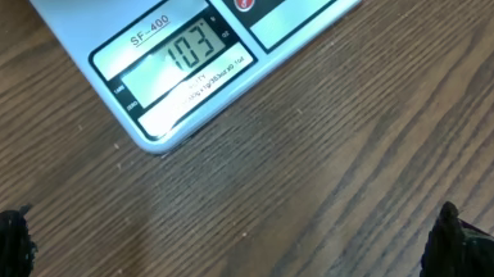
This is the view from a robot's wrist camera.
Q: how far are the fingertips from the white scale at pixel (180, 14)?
14.3 centimeters
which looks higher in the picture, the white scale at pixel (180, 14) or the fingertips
the white scale at pixel (180, 14)
